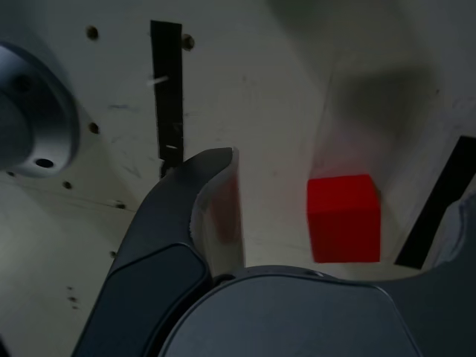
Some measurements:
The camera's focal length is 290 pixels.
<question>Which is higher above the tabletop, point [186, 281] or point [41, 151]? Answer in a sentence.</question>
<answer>Of point [186, 281] and point [41, 151], point [186, 281] is higher.</answer>
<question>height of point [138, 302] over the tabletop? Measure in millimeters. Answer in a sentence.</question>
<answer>Relative to the tabletop, the height of point [138, 302] is 147 millimetres.</answer>
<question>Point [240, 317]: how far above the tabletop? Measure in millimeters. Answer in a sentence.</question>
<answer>Measured up from the tabletop, point [240, 317] is at 149 millimetres.</answer>
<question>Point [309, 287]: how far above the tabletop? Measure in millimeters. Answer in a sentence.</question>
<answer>Point [309, 287] is 141 millimetres above the tabletop.</answer>
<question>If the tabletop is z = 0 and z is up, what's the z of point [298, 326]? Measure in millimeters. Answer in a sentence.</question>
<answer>Measured up from the tabletop, point [298, 326] is at 149 millimetres.</answer>
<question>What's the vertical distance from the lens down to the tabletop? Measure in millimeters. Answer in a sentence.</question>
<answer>The lens's height over the tabletop is 183 millimetres.</answer>
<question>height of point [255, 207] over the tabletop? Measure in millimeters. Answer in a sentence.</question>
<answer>Measured up from the tabletop, point [255, 207] is at 0 millimetres.</answer>
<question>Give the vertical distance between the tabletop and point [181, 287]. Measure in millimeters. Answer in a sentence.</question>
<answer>Relative to the tabletop, the height of point [181, 287] is 143 millimetres.</answer>
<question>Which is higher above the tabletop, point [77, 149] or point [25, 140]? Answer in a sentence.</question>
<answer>Of point [77, 149] and point [25, 140], point [25, 140] is higher.</answer>
